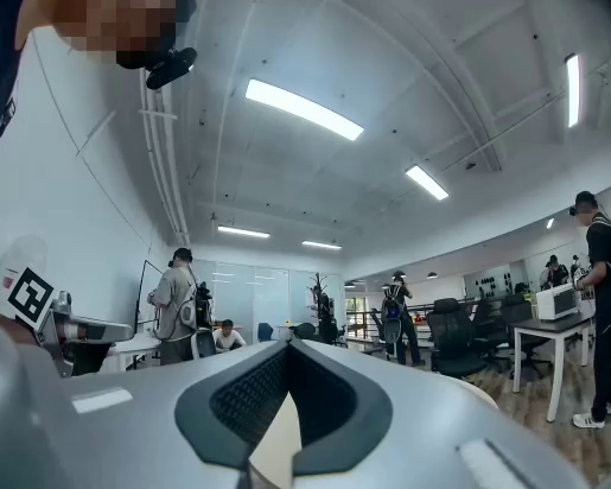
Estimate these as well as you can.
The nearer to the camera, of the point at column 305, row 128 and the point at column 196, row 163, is the point at column 305, row 128.
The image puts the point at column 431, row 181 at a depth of 2.36 m.
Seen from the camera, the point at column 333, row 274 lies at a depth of 6.20 m.
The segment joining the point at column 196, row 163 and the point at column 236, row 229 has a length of 1.61 m.
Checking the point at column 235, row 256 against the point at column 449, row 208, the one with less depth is the point at column 449, row 208.
